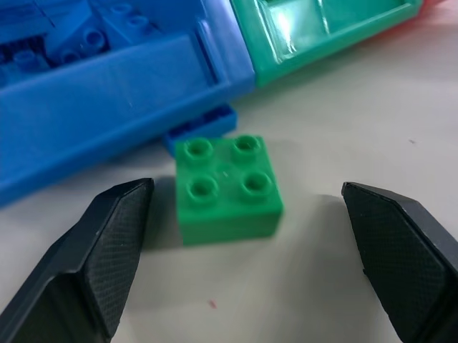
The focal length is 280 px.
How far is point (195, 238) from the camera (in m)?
0.091
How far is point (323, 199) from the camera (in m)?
0.108
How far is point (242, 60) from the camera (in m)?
0.098
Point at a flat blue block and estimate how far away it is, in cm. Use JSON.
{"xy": [204, 130], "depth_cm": 11.0}
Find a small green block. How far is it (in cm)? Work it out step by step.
Pixel: (227, 187)
Edges: (222, 138), (233, 240)
Apparent size = √((233 − 222)² + (240 − 138)²) = 103 px
True size ≈ 3.4 cm
Distance from the camera = focal length × true size ÷ apparent size = 280 × 3.4 ÷ 103 = 9.2 cm
